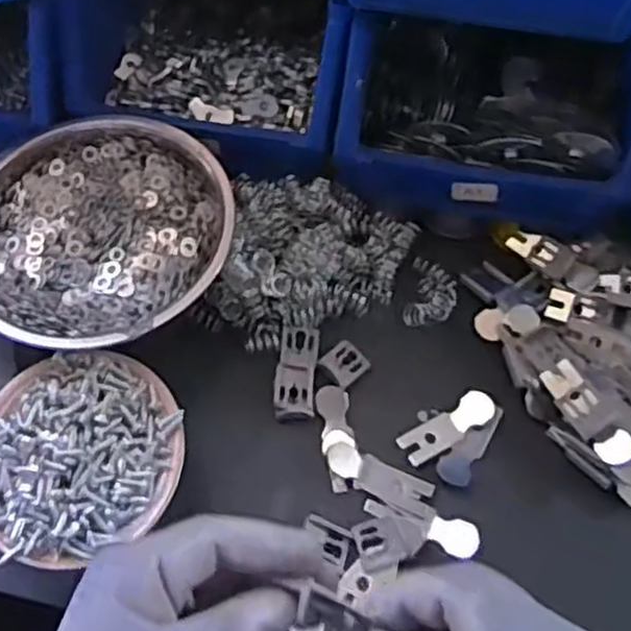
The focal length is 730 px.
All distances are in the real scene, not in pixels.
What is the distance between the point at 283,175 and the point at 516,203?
0.164 metres

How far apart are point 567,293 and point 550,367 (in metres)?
0.062

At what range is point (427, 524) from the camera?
458 mm

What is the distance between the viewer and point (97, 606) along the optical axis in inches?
12.05

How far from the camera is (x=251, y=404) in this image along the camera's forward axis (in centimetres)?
50.1

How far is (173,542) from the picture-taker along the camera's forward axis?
0.317 meters

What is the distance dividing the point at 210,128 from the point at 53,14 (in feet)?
0.456

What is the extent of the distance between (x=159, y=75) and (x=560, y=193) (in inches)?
12.16

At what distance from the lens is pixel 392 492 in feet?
1.544

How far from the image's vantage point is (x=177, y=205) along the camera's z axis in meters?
0.496

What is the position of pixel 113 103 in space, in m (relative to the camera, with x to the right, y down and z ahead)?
(-0.159, -0.166, 0.546)

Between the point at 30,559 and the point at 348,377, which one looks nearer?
the point at 30,559

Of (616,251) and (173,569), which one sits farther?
(616,251)

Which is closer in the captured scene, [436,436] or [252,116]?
[436,436]

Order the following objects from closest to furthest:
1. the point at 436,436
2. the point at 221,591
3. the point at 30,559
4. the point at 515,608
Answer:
the point at 515,608
the point at 221,591
the point at 30,559
the point at 436,436

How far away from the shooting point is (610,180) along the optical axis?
49.8 centimetres

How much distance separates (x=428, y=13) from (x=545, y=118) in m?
0.123

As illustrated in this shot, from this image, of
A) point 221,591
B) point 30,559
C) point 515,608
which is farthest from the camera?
point 30,559

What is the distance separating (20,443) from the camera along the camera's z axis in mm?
416

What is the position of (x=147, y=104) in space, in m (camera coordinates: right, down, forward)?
(-0.130, -0.163, 0.541)

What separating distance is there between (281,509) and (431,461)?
0.315 ft

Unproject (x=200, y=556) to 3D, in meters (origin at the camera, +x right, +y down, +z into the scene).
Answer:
(-0.049, 0.096, 0.316)

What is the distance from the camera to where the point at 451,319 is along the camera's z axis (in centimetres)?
52.4
